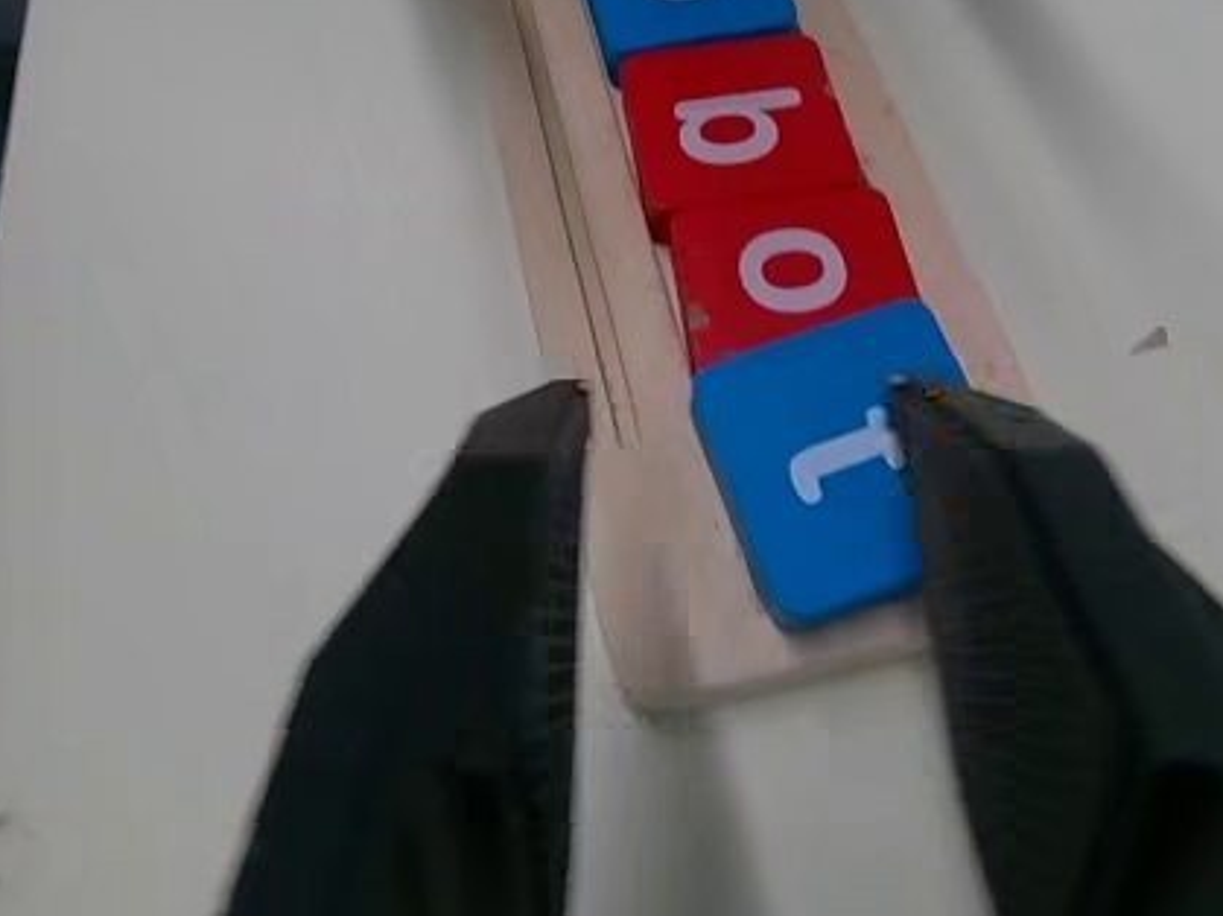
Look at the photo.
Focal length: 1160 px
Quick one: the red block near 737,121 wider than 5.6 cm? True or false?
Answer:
False
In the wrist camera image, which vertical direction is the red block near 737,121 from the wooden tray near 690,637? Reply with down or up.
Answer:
Up
